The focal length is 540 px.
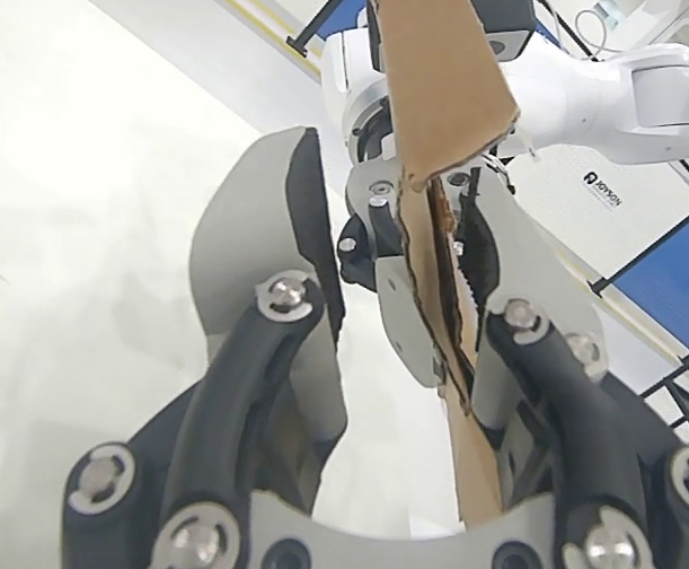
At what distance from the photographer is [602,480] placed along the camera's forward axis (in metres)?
0.07

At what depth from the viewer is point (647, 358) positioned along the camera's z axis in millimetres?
3573

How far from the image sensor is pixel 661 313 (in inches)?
149.82

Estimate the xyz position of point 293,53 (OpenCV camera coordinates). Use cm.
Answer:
(-28.7, -124.1, 281.4)

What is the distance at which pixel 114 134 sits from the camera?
42.7cm

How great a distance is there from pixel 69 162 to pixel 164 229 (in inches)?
3.03

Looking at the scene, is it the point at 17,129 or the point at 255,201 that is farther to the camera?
the point at 17,129

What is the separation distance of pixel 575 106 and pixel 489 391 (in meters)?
0.39

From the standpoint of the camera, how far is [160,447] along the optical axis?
8.2cm

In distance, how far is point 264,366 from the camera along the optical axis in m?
0.08

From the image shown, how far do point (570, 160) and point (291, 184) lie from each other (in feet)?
11.74

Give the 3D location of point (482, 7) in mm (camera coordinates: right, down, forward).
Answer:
(54, -109, 195)

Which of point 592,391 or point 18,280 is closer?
point 592,391

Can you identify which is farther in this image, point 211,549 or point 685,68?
point 685,68

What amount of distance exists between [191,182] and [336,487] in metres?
0.26

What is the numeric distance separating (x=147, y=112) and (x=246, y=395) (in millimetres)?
457

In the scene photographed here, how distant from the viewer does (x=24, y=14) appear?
1.418 feet

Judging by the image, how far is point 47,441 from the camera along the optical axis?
26.6 cm

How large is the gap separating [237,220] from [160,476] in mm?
43

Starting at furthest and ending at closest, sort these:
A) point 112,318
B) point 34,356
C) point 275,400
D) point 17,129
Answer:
point 17,129 > point 112,318 > point 34,356 > point 275,400

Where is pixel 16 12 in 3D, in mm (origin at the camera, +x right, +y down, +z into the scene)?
(-267, -216, 424)

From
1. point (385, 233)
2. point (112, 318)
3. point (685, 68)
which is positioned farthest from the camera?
point (685, 68)

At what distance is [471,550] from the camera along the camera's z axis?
64 mm
